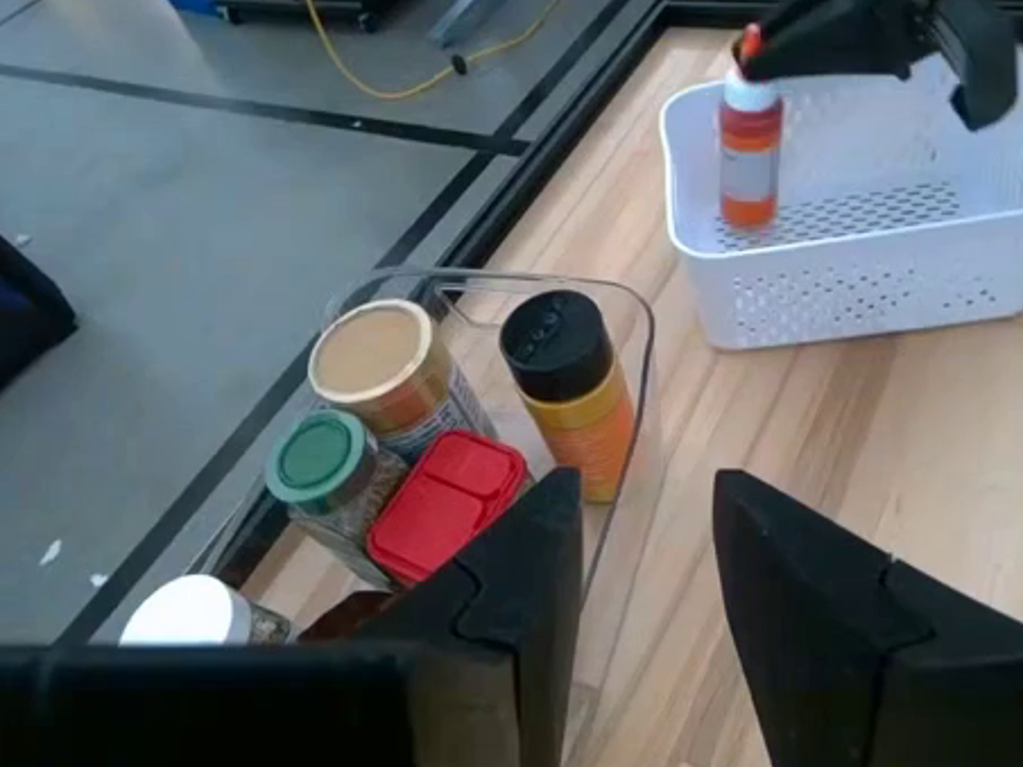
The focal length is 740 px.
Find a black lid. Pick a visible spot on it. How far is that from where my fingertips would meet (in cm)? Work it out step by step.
Where the fingertips would meet: pixel (653, 507), depth ~ 11.0 cm
Black lid: pixel (557, 349), depth ~ 29.5 cm
Ahead = object depth - fingertip depth = 29.5 - 11.0 = 18.5 cm
Right of the fingertips ~ -2.1 cm
Down from the fingertips ~ -3.1 cm
Total distance = sqrt(ahead**2 + right**2 + down**2) = sqrt(18.5**2 + (-2.1)**2 + (-3.1)**2) = 18.9 cm
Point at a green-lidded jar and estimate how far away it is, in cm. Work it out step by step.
Location: (336, 476)
Edge pixels: (315, 537), (393, 455)
Apparent size = sqrt((393 - 315)**2 + (537 - 455)**2) = 113 px
True size ~ 4.5 cm
Depth = focal length * true size / apparent size = 740 * 4.5 / 113 = 29.5 cm
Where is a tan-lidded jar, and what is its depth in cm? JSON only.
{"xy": [385, 374], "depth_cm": 30.9}
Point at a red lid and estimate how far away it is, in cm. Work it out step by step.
Location: (456, 494)
Edge pixels: (380, 563), (500, 443)
Apparent size = sqrt((500 - 380)**2 + (563 - 443)**2) = 170 px
True size ~ 6.8 cm
Depth = focal length * true size / apparent size = 740 * 6.8 / 170 = 29.6 cm
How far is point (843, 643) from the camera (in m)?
0.065
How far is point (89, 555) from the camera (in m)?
1.530
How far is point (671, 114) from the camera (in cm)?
42.4
